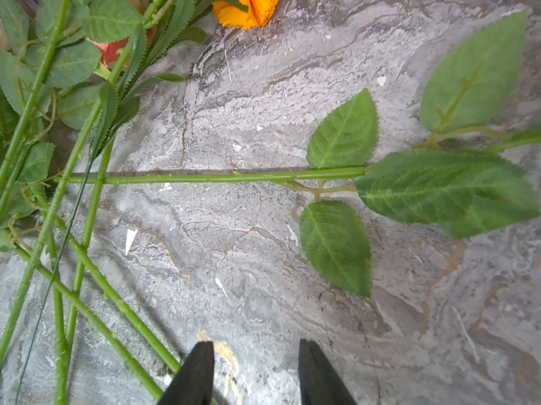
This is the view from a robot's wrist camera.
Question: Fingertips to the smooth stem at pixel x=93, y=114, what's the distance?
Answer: Around 0.176 m, I'd say.

